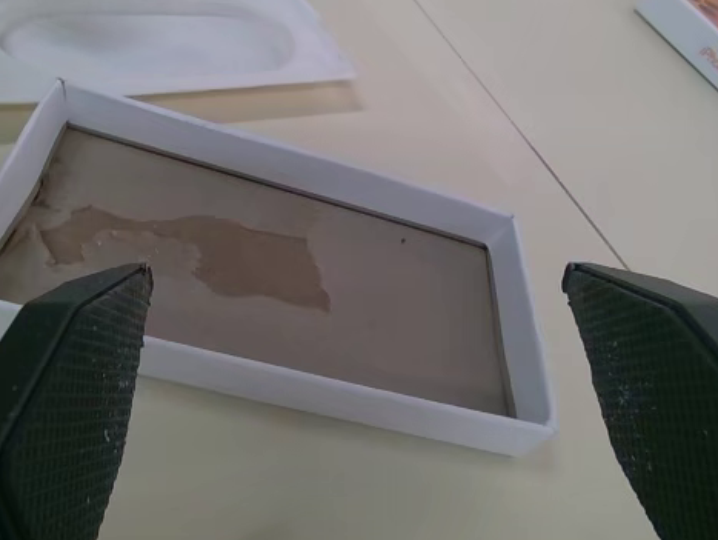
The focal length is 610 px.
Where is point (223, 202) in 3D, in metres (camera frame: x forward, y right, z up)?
(0.222, -0.050, 0.025)

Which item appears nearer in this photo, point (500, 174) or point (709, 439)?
point (709, 439)

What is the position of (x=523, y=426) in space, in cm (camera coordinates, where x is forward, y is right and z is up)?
(19.1, 4.9, -4.7)

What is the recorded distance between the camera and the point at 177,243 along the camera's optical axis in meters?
0.20

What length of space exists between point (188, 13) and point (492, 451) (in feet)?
0.77

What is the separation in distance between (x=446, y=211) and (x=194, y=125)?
10.5cm

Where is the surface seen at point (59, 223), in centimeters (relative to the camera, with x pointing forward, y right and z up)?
(19.0, -9.8, 1.5)

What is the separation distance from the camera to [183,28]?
0.28 metres

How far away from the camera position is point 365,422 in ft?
0.63

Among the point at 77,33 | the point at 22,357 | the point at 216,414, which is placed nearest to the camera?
the point at 22,357

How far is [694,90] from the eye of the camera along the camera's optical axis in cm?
45.8

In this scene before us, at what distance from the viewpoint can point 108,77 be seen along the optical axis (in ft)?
0.77

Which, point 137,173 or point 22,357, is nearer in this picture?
point 22,357

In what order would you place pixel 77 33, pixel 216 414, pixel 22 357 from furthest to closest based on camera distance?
pixel 77 33 > pixel 216 414 > pixel 22 357

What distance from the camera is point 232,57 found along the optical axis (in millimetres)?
274

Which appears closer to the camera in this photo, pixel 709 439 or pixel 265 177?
pixel 709 439

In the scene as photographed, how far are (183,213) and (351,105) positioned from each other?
0.406 feet

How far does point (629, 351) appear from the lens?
8.7cm

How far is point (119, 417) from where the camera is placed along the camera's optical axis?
8.3cm

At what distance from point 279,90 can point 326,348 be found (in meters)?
0.15

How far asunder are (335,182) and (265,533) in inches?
5.05

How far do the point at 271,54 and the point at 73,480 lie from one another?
25.4 centimetres

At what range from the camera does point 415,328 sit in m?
0.23
